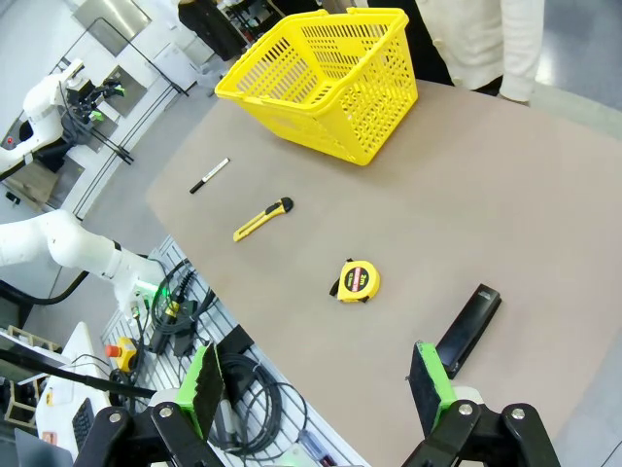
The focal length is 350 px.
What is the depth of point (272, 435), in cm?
62.4
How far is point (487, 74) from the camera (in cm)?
64.9
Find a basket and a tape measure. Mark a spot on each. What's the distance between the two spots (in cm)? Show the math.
Basket: pixel (348, 88), depth ≈ 46.2 cm
Tape measure: pixel (357, 284), depth ≈ 49.7 cm
Difference across the image ≈ 27.7 cm
Depth difference = 49.7 - 46.2 = 3.5 cm
Total distance = √(difference across the image² + depth difference²) = √(27.7² + 3.5²) = 27.9 cm
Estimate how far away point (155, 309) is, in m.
0.940
